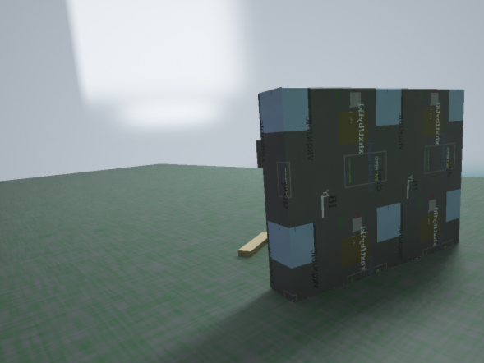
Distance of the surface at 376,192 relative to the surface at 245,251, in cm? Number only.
14.7

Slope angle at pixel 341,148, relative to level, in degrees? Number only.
90

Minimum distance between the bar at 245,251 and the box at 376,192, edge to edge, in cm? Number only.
7.5

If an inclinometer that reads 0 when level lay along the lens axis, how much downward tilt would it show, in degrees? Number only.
7

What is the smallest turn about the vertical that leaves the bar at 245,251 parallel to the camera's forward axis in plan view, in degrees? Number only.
26

